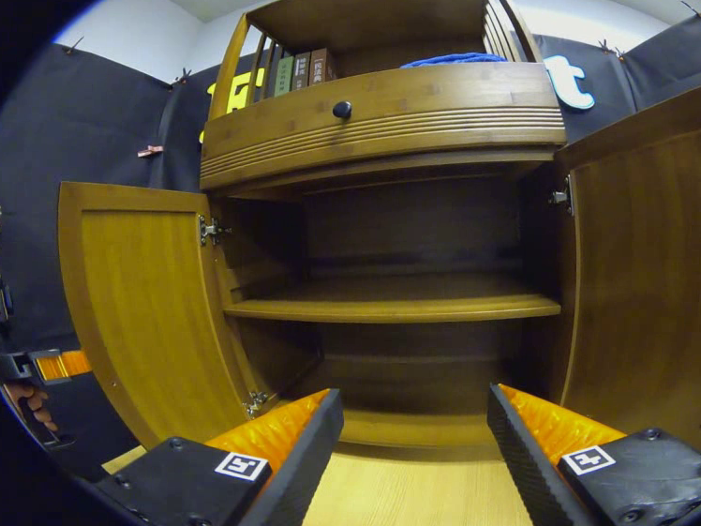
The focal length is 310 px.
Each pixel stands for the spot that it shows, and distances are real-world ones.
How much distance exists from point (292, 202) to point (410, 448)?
69.1 cm

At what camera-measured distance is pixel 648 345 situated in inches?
5.48

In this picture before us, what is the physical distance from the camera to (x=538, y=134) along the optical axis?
0.28m

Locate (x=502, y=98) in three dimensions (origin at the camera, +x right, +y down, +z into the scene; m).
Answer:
(0.181, -0.239, 0.292)

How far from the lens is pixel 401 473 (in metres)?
0.44

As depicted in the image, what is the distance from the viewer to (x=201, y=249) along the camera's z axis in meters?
0.46

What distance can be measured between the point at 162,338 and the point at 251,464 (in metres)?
0.39

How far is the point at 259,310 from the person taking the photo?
483 millimetres

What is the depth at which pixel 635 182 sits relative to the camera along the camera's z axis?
5.80 inches

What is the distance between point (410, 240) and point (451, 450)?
553 mm

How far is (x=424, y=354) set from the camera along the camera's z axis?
0.75 m

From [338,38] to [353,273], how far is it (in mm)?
774

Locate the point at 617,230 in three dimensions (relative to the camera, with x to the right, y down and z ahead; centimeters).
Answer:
(23.1, -3.3, 18.6)

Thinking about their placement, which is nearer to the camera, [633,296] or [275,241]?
[633,296]

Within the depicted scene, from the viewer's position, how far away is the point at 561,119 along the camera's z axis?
0.27 m

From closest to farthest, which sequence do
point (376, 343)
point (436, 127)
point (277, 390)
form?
1. point (436, 127)
2. point (277, 390)
3. point (376, 343)

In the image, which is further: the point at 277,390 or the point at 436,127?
the point at 277,390

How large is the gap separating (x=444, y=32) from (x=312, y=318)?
915mm

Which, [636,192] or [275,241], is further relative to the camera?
[275,241]

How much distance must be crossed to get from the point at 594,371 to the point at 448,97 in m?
0.42

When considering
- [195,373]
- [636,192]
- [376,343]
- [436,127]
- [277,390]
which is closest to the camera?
[636,192]

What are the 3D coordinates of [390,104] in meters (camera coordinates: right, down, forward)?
(0.043, -0.235, 0.342)

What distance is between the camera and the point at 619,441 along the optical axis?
4.9cm
